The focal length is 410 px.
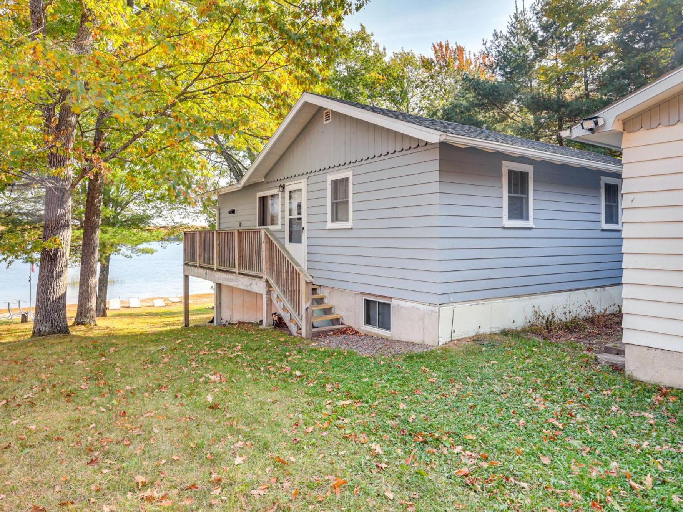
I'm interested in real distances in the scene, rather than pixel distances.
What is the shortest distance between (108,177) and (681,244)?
33.5 feet

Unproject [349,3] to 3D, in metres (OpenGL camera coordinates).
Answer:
(0.14, 4.67, -7.52)

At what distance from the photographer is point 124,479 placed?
3.20m

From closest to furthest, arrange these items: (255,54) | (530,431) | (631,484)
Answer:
(631,484)
(530,431)
(255,54)

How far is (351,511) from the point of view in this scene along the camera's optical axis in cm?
282

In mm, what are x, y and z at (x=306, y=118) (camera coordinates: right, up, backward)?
(-848, 3254, -9578)

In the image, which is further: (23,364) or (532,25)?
(532,25)

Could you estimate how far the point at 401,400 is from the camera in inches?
183

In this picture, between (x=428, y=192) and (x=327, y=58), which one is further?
(x=327, y=58)

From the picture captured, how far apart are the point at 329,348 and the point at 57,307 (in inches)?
288

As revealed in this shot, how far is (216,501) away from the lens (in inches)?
115

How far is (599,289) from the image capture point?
9612 millimetres

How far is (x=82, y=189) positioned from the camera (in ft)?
53.2

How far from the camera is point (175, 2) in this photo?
8.11m

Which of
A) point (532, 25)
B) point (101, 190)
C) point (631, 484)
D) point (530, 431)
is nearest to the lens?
point (631, 484)

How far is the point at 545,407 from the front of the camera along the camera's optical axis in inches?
173

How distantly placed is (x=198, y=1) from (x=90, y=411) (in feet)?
21.1

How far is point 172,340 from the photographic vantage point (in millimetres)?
8913

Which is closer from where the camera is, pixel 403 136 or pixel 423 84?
pixel 403 136

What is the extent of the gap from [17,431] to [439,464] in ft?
13.6

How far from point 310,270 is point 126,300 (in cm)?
2624

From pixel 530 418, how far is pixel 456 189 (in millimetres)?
3854

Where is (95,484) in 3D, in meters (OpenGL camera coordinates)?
(-1.92, -1.79, -3.10)
